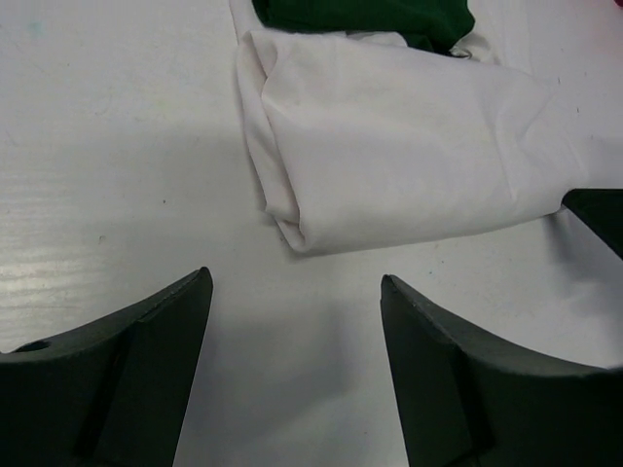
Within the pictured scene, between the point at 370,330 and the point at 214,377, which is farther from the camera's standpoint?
the point at 370,330

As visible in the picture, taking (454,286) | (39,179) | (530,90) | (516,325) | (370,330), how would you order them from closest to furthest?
(39,179)
(370,330)
(454,286)
(516,325)
(530,90)

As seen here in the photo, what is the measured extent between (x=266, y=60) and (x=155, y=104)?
0.183 feet

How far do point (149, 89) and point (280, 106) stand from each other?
6.1 centimetres

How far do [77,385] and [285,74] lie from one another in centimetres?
15.9

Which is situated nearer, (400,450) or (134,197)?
(134,197)

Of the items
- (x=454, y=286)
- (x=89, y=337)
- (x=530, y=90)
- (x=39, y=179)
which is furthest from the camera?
(x=530, y=90)

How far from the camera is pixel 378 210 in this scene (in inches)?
7.32

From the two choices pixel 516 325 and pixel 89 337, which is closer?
pixel 89 337

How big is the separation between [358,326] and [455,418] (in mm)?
129

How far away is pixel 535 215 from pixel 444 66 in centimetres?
12.7

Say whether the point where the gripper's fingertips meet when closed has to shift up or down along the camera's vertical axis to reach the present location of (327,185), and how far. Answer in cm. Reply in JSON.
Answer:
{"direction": "up", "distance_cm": 4.1}

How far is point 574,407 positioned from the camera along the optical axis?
0.148ft

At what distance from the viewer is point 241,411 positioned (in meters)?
0.165

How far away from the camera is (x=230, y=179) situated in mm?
185

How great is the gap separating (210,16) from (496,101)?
7.64 inches

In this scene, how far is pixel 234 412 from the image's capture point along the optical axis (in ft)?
0.537

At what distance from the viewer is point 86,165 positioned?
0.156 metres

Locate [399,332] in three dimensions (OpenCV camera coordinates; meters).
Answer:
(0.028, 0.030, 0.120)

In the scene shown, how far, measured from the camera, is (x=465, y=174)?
0.718ft

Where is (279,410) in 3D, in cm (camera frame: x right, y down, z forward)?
(-1.4, 8.0, 17.3)

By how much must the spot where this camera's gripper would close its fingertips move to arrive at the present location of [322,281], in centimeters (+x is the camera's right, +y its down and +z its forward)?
(1.2, 0.6, 4.8)

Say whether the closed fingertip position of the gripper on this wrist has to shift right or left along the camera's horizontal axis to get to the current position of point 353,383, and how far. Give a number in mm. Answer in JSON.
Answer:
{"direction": "right", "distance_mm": 28}

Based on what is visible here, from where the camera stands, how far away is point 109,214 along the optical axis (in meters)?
0.157

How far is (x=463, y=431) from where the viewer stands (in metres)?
0.069

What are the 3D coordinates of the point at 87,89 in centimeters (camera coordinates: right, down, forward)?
(-9.6, -6.3, 16.3)

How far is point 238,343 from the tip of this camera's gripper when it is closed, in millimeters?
46
